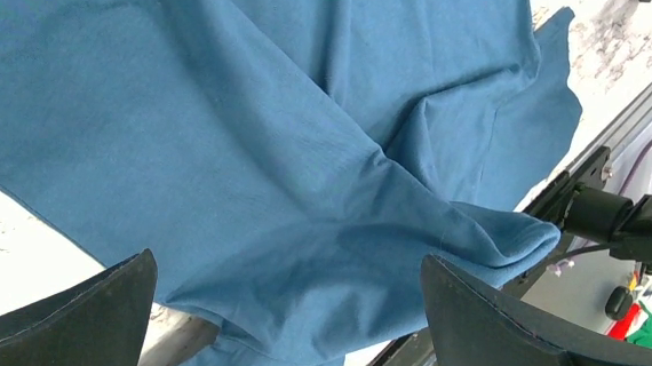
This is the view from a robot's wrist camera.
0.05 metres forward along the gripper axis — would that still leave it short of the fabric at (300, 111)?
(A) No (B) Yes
B

